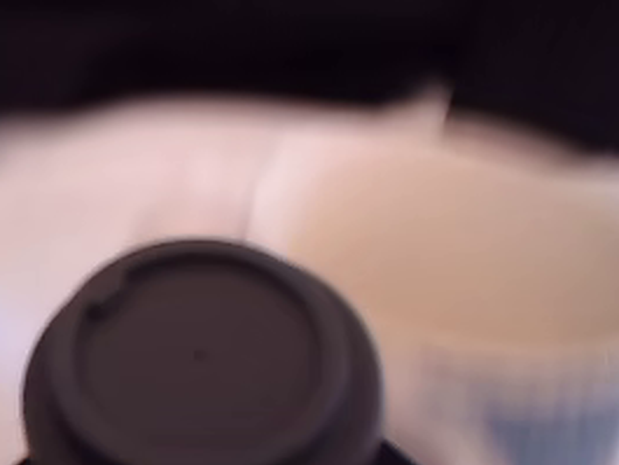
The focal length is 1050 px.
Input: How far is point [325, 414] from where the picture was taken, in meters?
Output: approximately 0.088 m
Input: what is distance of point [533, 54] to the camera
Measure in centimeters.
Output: approximately 45.8 cm
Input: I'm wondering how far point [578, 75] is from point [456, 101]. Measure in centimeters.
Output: approximately 5.1 cm
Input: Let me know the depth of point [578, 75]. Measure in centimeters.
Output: approximately 45.4 cm
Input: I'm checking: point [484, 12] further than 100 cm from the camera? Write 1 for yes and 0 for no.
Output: 0
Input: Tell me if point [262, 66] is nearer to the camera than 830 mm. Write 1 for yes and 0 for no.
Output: 1
